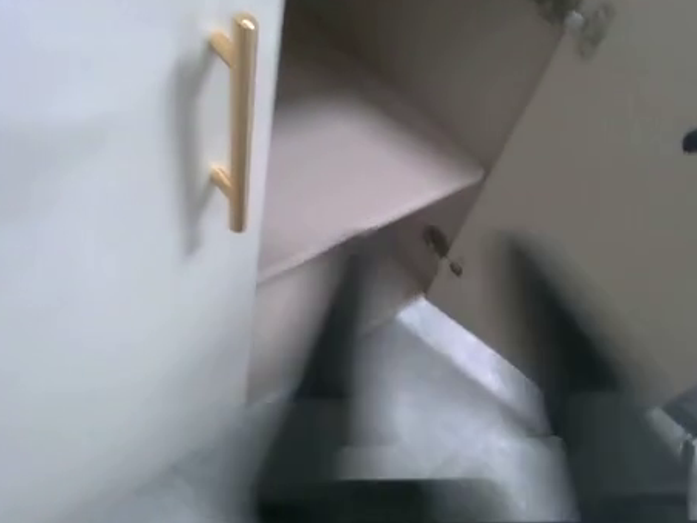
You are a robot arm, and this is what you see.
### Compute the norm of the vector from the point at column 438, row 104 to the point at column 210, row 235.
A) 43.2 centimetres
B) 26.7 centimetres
A

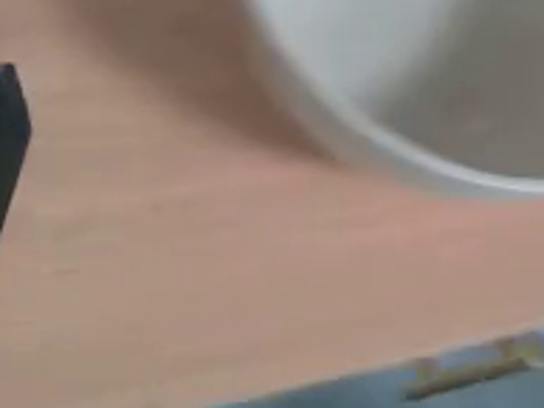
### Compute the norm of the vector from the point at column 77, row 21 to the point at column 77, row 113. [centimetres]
3.2 centimetres

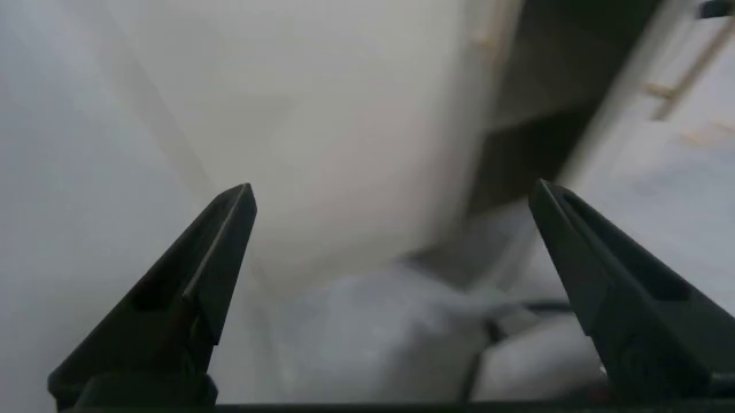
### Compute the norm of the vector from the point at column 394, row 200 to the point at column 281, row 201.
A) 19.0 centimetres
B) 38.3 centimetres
A

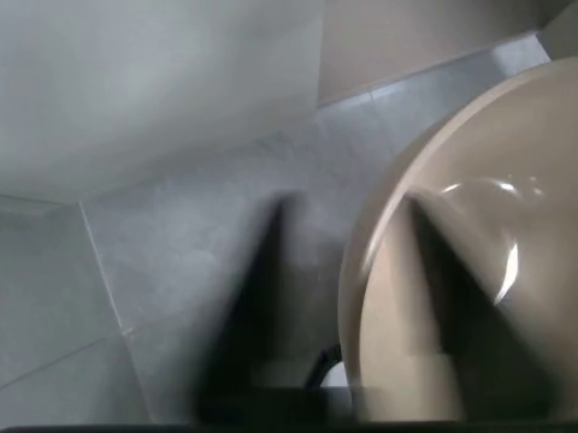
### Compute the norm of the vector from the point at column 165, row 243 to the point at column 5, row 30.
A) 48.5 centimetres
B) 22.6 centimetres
A

